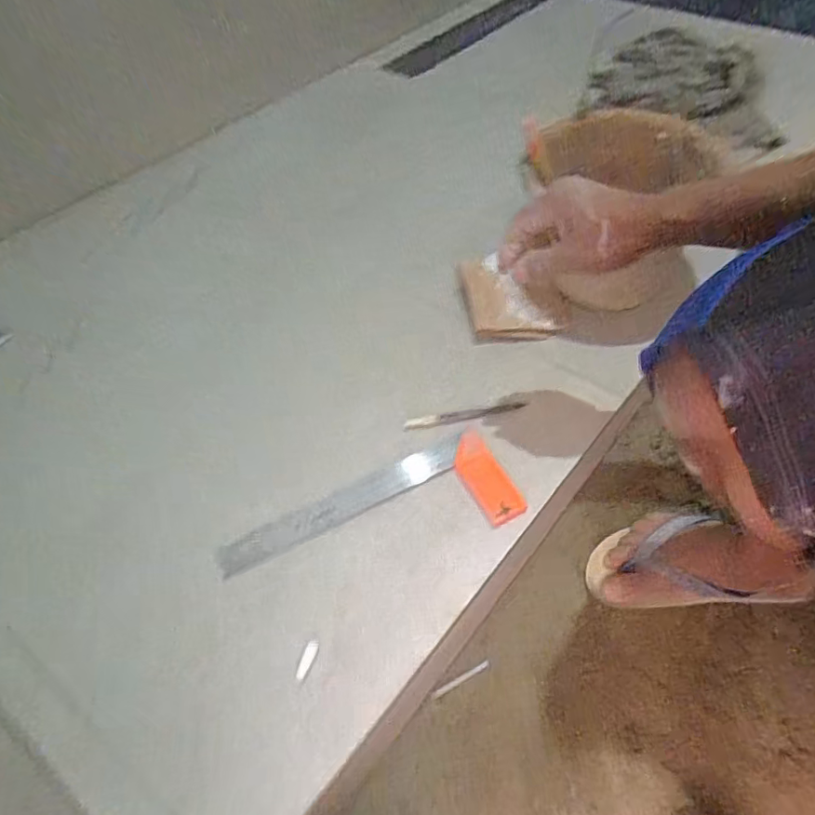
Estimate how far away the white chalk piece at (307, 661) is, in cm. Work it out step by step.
Opposite edges: (315, 640), (298, 682)
Real size ≈ 4.2 cm
Size in the image = √((315 - 298)² + (682 - 640)²) = 45 px
Focal length ≈ 530 px
Distance from the camera = focal length × real size / size in the image = 530 × 4.2 / 45 = 49.5 cm
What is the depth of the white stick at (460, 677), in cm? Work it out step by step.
Opposite edges: (432, 697), (489, 662)
Real size ≈ 7.1 cm
Size in the image = √((489 - 432)² + (697 - 662)²) = 67 px
Distance from the camera = focal length × real size / size in the image = 530 × 7.1 / 67 = 56.2 cm
